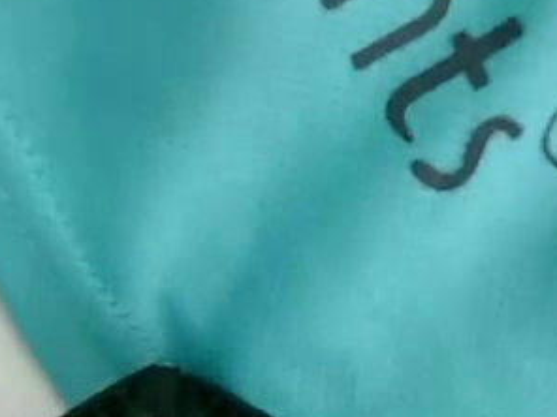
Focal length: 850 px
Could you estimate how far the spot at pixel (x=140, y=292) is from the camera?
Roughly 0.120 m from the viewpoint.
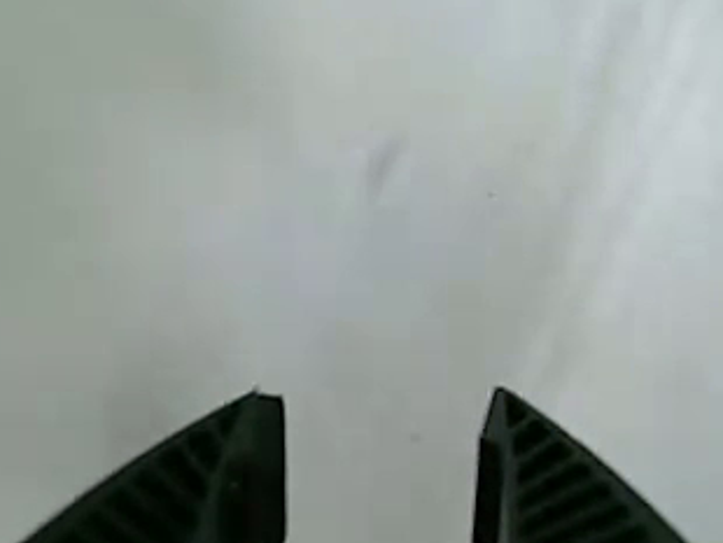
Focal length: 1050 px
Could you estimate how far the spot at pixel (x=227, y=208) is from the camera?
Roughly 0.193 m from the viewpoint.
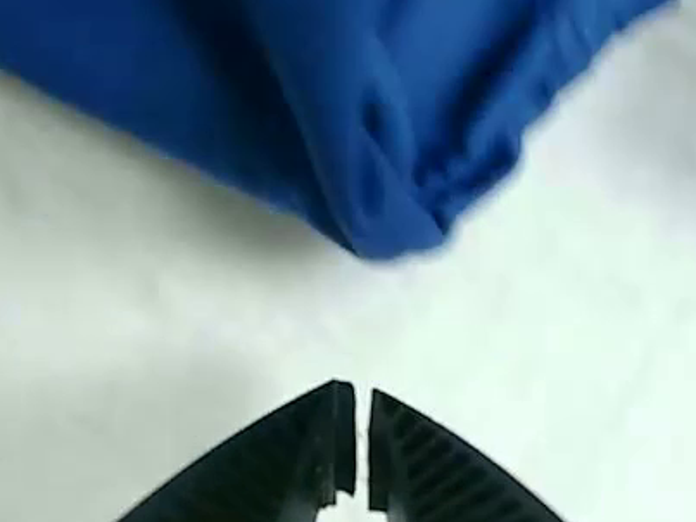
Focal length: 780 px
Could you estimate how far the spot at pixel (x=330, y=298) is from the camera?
Roughly 0.146 m from the viewpoint.
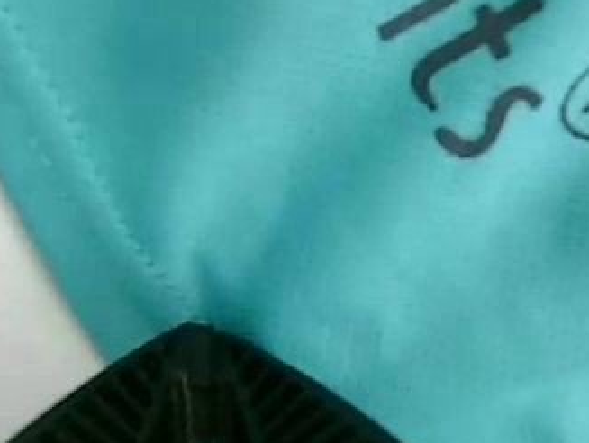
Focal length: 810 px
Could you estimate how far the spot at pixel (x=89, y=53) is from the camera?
Roughly 0.107 m from the viewpoint.
